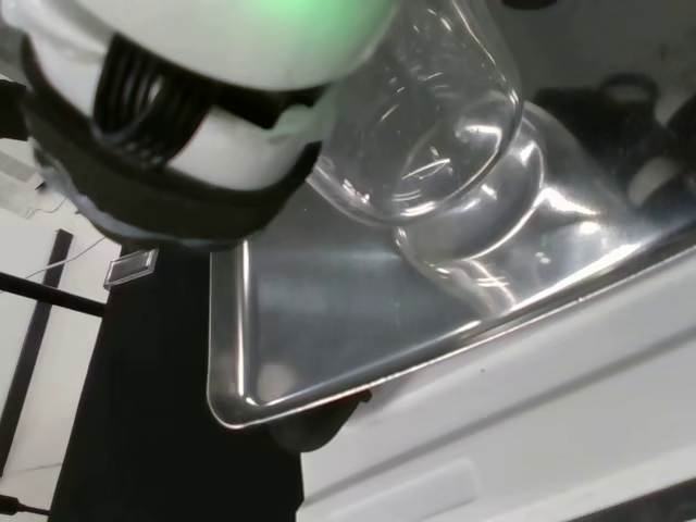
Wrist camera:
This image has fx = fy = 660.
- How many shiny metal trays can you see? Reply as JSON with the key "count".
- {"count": 1}
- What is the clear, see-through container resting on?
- A shiny metal tray
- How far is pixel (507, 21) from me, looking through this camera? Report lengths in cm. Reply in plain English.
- That's 18.3 centimeters.
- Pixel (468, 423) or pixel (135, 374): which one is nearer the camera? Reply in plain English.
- Pixel (468, 423) is the nearer one.
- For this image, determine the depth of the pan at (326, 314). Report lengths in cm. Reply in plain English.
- It's about 17.1 centimeters away.
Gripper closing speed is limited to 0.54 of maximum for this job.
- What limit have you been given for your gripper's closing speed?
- My gripper's closing speed is limited to 0.54 of maximum.
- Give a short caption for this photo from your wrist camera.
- Clear container on a metal tray
